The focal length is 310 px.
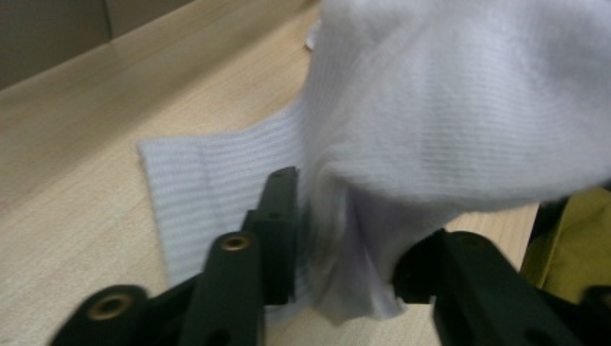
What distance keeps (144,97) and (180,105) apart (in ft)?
0.044

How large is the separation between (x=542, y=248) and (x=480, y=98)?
23.3cm

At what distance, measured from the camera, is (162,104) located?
122 mm

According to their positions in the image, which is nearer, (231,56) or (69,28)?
(69,28)

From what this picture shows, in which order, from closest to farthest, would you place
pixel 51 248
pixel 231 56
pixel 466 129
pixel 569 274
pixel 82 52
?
pixel 466 129 < pixel 51 248 < pixel 82 52 < pixel 231 56 < pixel 569 274

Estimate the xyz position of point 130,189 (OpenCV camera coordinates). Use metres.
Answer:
(-0.061, 0.006, 0.108)

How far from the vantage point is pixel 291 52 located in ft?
0.514

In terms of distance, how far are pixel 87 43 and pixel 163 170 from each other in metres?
0.058

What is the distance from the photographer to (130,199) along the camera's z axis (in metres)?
0.107

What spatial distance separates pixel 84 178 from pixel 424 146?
106 mm

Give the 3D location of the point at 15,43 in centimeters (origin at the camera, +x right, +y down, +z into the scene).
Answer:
(-8.7, -3.9, 9.3)

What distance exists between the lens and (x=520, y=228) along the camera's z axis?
17.4cm

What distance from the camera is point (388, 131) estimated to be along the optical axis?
67mm

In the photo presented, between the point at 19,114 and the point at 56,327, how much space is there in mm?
69

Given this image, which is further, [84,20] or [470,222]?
[470,222]

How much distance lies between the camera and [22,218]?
0.309 ft

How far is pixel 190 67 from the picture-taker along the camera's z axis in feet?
0.435

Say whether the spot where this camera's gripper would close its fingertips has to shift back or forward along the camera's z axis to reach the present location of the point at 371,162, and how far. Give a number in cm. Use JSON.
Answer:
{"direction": "back", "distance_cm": 4.5}

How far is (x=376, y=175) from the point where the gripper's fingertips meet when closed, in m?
0.047

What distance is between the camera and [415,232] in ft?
0.233

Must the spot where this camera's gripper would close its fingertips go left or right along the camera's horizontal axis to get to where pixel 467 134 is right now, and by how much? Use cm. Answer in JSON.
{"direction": "right", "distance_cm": 2.2}

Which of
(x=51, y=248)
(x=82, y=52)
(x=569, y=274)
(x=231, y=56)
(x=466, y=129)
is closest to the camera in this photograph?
(x=466, y=129)

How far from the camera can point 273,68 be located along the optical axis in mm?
149

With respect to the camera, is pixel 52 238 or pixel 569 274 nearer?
pixel 52 238

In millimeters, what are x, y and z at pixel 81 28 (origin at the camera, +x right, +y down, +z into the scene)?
(-77, -50, 107)

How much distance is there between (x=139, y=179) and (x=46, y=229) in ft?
0.097

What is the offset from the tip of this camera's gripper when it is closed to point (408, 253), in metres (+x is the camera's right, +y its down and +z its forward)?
(0.015, 0.012, -0.038)
